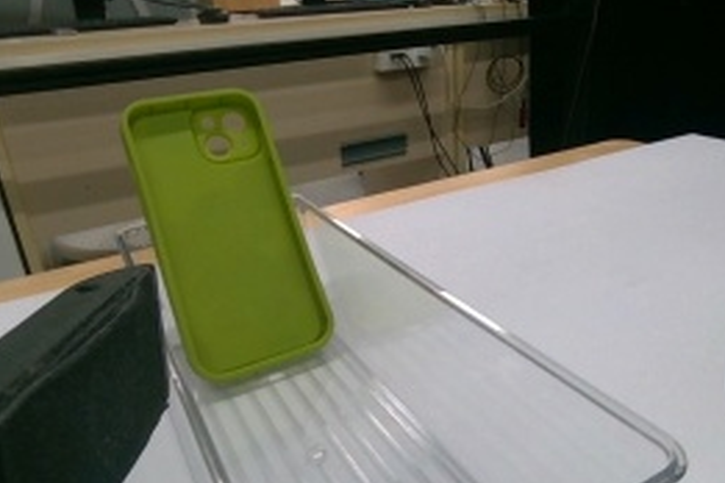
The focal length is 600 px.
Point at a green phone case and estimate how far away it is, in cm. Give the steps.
Position in the image: (251, 312)
Endpoints: (185, 96), (269, 367)
Apparent size = √((269 - 185)² + (367 - 96)²) = 284 px
Actual size ≈ 15.3 cm
Depth = focal length · actual size / apparent size = 600 · 15.3 / 284 = 32.3 cm
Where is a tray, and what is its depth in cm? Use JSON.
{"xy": [418, 459], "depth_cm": 24.8}
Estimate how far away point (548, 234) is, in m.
0.46
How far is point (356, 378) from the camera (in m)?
0.30
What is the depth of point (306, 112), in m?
1.55
